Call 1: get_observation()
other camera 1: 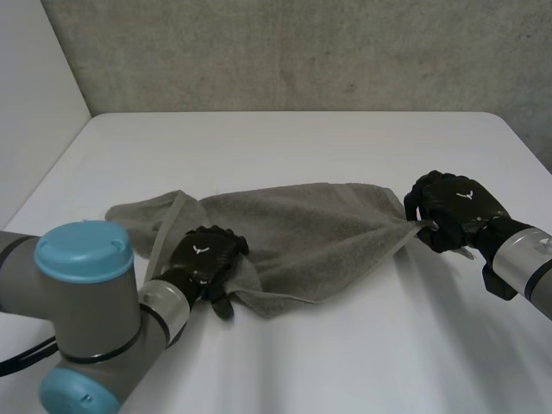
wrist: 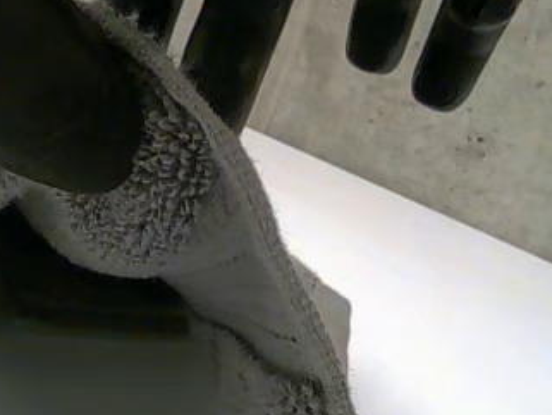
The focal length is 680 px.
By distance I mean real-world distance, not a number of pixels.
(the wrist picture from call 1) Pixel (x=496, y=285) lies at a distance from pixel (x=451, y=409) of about 8.0 inches.
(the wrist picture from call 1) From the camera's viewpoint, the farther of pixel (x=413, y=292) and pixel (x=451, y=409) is pixel (x=413, y=292).
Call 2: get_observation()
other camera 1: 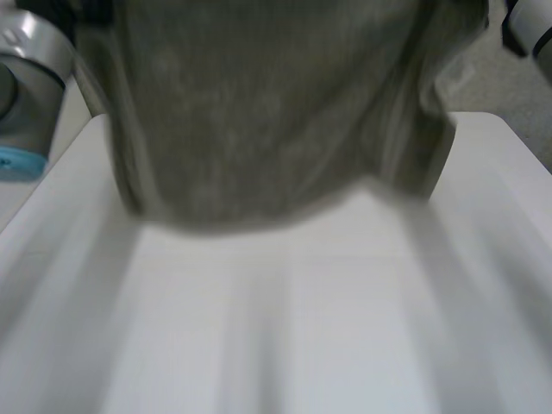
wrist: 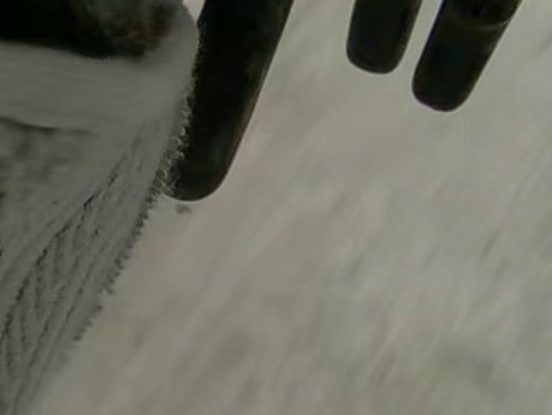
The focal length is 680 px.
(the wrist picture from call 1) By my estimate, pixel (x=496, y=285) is 21.9 inches from the camera.
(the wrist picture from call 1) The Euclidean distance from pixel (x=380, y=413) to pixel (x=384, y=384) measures 1.1 inches.
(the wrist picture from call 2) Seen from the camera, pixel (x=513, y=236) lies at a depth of 22.9 inches.
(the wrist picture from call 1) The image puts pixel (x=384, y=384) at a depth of 14.7 inches.
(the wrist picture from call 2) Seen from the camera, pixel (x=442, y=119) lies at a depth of 24.7 inches.
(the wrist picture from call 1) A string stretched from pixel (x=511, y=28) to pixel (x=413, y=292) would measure 11.2 inches.
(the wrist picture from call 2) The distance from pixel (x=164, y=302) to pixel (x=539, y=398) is 11.8 inches.
